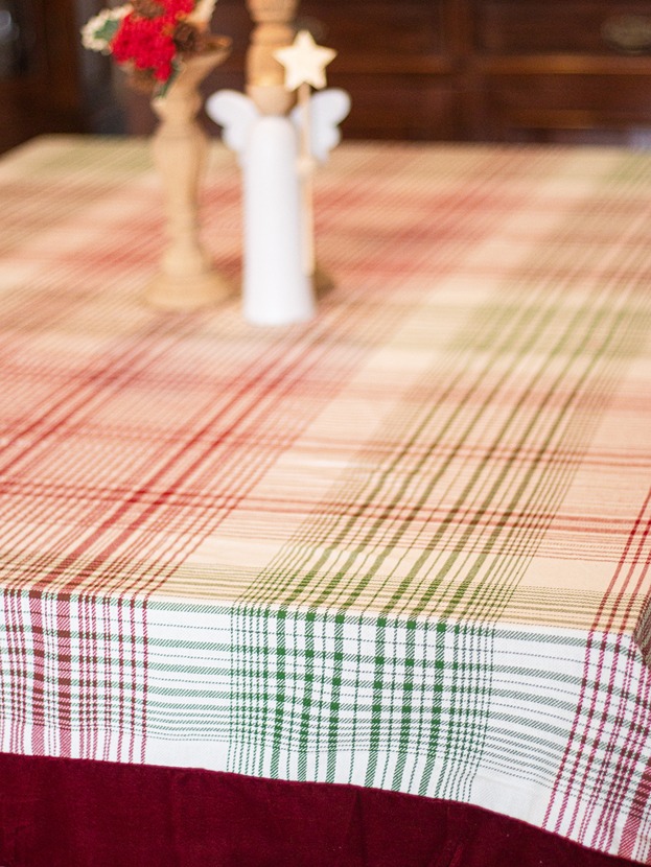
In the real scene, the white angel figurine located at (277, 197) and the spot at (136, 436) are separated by 1.0 ft, point to point.
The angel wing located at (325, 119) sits 6.3 ft from the camera.
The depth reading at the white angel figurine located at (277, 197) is 6.2 ft.
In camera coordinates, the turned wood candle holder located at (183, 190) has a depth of 6.4 ft.
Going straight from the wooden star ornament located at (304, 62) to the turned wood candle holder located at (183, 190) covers 0.6 ft.
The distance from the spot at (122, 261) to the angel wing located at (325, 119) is 1.0 ft.
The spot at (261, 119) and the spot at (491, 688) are 2.1 ft apart.
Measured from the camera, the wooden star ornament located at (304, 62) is 6.0 ft away.
